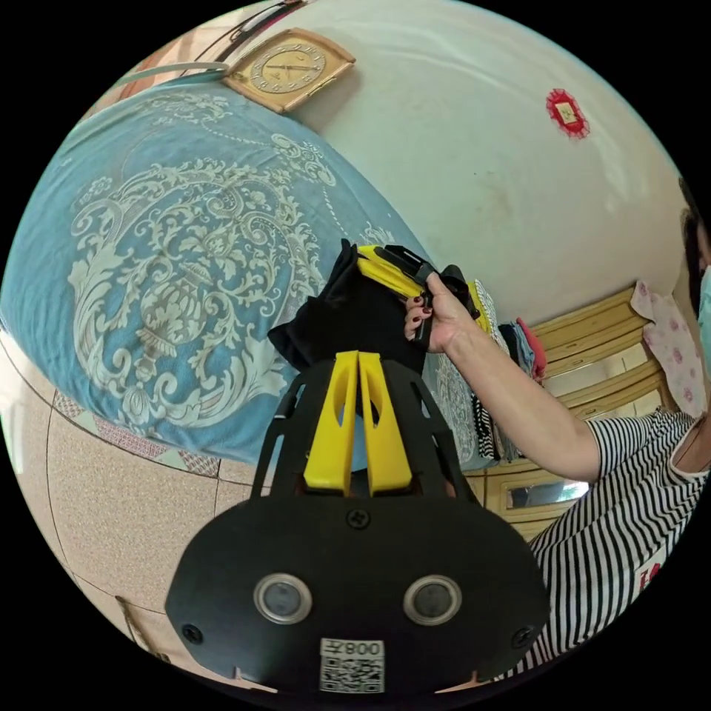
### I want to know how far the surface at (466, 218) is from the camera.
About 113 cm from the camera.

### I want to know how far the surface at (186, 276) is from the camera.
About 23 cm from the camera.

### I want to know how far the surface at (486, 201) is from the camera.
About 98 cm from the camera.

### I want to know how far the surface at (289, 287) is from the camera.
About 39 cm from the camera.

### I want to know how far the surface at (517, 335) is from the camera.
About 155 cm from the camera.

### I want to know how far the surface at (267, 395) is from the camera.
About 29 cm from the camera.

